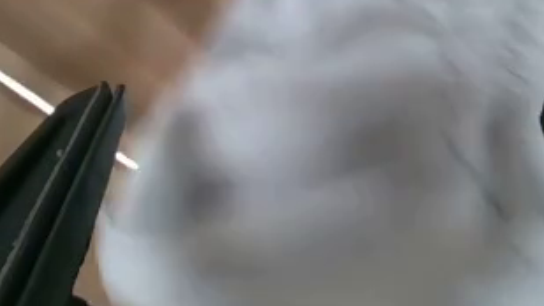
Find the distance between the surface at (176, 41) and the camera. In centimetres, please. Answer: ~76.0 cm.
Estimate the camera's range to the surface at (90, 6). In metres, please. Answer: ~0.687 m.
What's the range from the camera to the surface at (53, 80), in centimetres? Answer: ~70.6 cm.
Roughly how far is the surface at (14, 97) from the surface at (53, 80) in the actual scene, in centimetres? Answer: ~4.9 cm.
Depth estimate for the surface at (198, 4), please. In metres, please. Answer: ~0.755 m.
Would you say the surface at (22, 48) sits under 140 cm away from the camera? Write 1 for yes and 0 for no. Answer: 1
